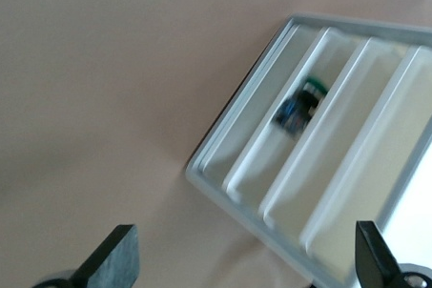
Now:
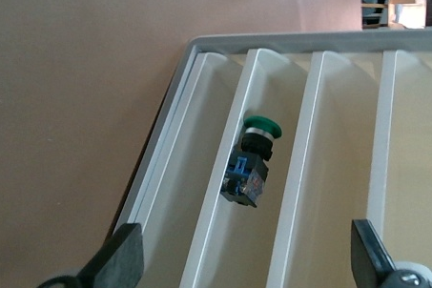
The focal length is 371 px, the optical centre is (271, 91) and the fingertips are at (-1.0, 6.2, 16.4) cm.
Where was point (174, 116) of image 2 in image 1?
[262, 69]
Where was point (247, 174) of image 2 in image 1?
[291, 112]
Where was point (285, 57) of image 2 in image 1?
[346, 38]
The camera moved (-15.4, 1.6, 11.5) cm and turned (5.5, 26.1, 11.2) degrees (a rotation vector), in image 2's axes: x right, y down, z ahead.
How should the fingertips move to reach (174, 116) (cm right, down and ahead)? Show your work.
Same point in image 1: (262, 69)
Lens distortion: small
Without the rotation = (262, 69) rotated by (-5.5, -26.1, -11.2) degrees = (78, 125)
Parallax in x = 78 - 174 = -96 px
Pixels from centre = 78 - 271 = -193 px
Depth = (focal length · move right - pixels from centre · move ahead) / parallax = (371 · (-15.4) - (-193) · 11.5) / (-96) = (-5713.4 - (-2219.5)) / (-96) = -3493.9 / (-96) = 36.4 cm
Right of the camera = (x - centre x) · depth / focal length = (174 - 271) · 36.4 / 371 = -9.5 cm
Down from the camera = (y - centre y) · depth / focal length = (116 - 91) · 36.4 / 371 = 2.5 cm
From the fingertips = (right, down, depth) - fingertips = (-9.5, 2.5, 36.4) - (-1.0, 6.2, 16.4) = (-8.5, -3.7, 20.0) cm
If I closed now, would that point be between the fingertips? no
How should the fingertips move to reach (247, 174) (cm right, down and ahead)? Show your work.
Same point in image 1: (291, 112)
Lens distortion: small
Without the rotation = (291, 112) rotated by (-5.5, -26.1, -11.2) degrees = (122, 165)
Parallax in x = 122 - 247 = -125 px
Pixels from centre = 122 - 271 = -149 px
Depth = (focal length · move right - pixels from centre · move ahead) / parallax = (371 · (-15.4) - (-149) · 11.5) / (-125) = (-5713.4 - (-1713.5)) / (-125) = -3999.9 / (-125) = 32.0 cm
Right of the camera = (x - centre x) · depth / focal length = (247 - 271) · 32.0 / 371 = -2.1 cm
Down from the camera = (y - centre y) · depth / focal length = (174 - 91) · 32.0 / 371 = 7.2 cm
From the fingertips = (right, down, depth) - fingertips = (-2.1, 7.2, 32.0) - (-1.0, 6.2, 16.4) = (-1.1, 1.0, 15.6) cm
If I closed now, would that point be between the fingertips? no
